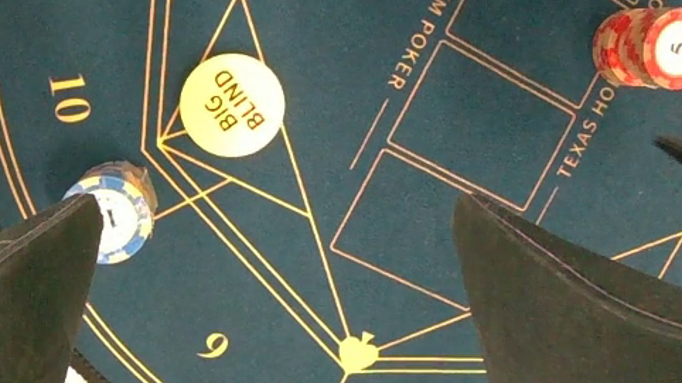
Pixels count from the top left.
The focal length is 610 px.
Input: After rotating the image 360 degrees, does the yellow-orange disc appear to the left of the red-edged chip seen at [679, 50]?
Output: yes
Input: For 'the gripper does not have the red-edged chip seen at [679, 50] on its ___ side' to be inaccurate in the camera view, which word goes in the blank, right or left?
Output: right
